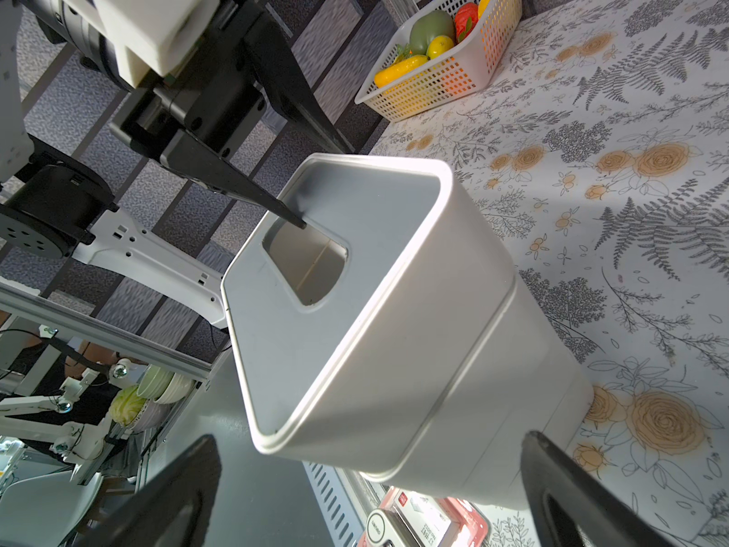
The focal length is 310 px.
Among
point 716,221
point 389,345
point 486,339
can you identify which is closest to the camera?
point 389,345

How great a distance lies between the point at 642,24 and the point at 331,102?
624mm

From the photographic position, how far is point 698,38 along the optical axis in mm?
334

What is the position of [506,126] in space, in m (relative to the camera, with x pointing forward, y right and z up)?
(0.474, 0.221, 0.213)

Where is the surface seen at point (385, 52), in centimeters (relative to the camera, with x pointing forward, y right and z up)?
(81.2, 5.5, 54.5)

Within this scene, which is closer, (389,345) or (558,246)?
(389,345)

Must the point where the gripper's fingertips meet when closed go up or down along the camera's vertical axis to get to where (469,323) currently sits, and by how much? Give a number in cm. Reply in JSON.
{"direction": "up", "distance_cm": 3.1}

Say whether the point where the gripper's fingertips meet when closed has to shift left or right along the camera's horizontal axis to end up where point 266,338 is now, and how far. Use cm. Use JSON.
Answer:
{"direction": "left", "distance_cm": 4.9}

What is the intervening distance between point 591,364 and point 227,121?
1.089 ft

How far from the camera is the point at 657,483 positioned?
0.203m

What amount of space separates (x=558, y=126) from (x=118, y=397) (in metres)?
1.182

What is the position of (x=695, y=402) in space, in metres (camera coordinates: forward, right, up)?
(0.209, 0.230, -0.084)

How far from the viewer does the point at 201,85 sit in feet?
0.527

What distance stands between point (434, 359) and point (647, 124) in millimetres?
385

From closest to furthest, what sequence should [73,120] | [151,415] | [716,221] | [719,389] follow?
[719,389] → [716,221] → [73,120] → [151,415]

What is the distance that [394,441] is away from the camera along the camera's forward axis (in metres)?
0.134

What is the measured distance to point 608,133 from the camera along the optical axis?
352mm

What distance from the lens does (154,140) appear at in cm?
16.9

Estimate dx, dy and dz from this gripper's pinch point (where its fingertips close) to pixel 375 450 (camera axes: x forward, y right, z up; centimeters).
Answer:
(3.6, 0.3, -1.9)

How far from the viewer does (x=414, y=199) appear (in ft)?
0.389

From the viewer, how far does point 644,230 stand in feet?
0.922

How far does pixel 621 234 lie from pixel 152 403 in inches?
42.23

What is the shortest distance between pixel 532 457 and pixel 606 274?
267mm

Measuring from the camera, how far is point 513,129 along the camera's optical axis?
0.460 metres

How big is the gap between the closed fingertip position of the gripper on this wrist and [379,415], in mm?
29
